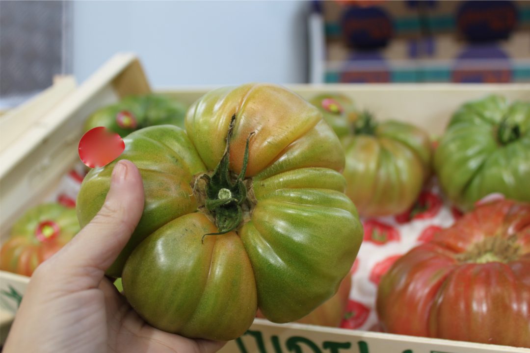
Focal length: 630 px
How much is the distance from the tomato stem located at x=225, y=190 to the large ribbed tomato located at x=233, y=213?
1.1 centimeters
Does a 20 centimeters opening suffice to grasp the large ribbed tomato located at x=233, y=213 across its width?
yes
For a two-finger grasp, how wide is the red plastic tag located at x=100, y=147?
2.2 centimeters
I'm curious how wide the tomato stem located at x=225, y=190 is.
2.4 centimeters
